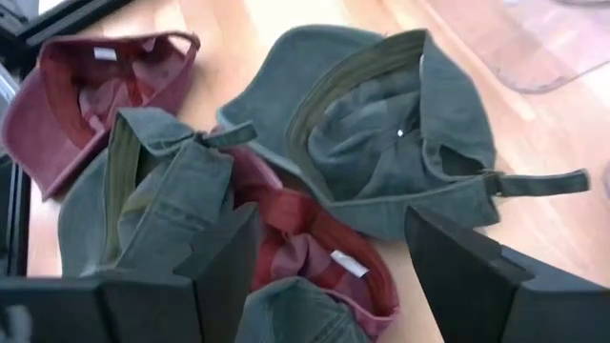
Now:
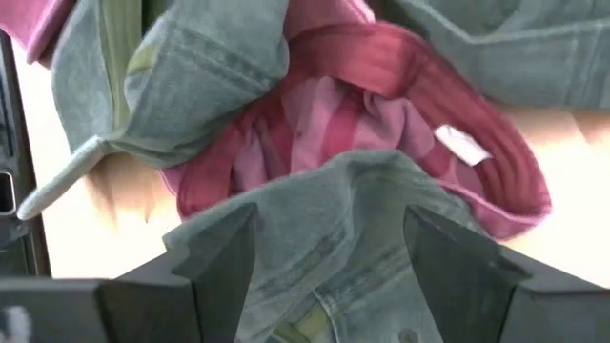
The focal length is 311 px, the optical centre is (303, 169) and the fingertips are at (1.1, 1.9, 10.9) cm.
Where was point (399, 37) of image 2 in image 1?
[297, 197]
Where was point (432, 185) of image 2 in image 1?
[323, 298]
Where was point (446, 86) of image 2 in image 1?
[333, 225]
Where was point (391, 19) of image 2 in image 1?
[292, 186]
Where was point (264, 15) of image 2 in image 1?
[212, 190]
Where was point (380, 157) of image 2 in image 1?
[288, 283]
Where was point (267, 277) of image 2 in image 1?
out of view
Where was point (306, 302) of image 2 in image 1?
out of view
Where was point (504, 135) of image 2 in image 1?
[372, 257]
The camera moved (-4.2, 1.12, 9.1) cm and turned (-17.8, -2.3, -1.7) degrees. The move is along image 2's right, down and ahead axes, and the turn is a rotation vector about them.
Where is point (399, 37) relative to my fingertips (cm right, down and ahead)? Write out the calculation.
Match in image 1: (297, 197)
Lens distortion: small
Corrected for the turn = (297, 197) rotated by (17.8, 2.3, 1.7) degrees = (310, 99)
Parallax in x = 310 − 399 = -89 px
Pixels from centre = 310 − 303 = 7 px
Depth = (focal length × move right − pixels from centre × move ahead) ÷ parallax = (311 × (-4.2) − 7 × 9.1) ÷ (-89) = (-1306.2 − 63.7) ÷ (-89) = -1369.9 ÷ (-89) = 15.4 cm
Right of the camera = (x − centre x) × depth ÷ focal length = (399 − 303) × 15.4 ÷ 311 = 4.8 cm
Down from the camera = (y − centre y) × depth ÷ focal length = (37 − 169) × 15.4 ÷ 311 = -6.5 cm
From the fingertips = (right, down, depth) − fingertips = (4.8, -6.5, 15.4) − (1.1, 1.9, 10.9) = (3.7, -8.4, 4.5) cm
If I closed now, would that point be between the fingertips? no
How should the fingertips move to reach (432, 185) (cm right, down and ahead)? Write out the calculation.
Match in image 1: (323, 298)
Lens distortion: small
Corrected for the turn = (323, 298) rotated by (17.8, 2.3, 1.7) degrees = (332, 196)
Parallax in x = 332 − 432 = -100 px
Pixels from centre = 332 − 303 = 29 px
Depth = (focal length × move right − pixels from centre × move ahead) ÷ parallax = (311 × (-4.2) − 29 × 9.1) ÷ (-100) = (-1306.2 − 263.9) ÷ (-100) = -1570.1 ÷ (-100) = 15.7 cm
Right of the camera = (x − centre x) × depth ÷ focal length = (432 − 303) × 15.7 ÷ 311 = 6.5 cm
Down from the camera = (y − centre y) × depth ÷ focal length = (185 − 169) × 15.7 ÷ 311 = 0.8 cm
From the fingertips = (right, down, depth) − fingertips = (6.5, 0.8, 15.7) − (1.1, 1.9, 10.9) = (5.4, -1.1, 4.8) cm
If I closed now, would that point be between the fingertips? no
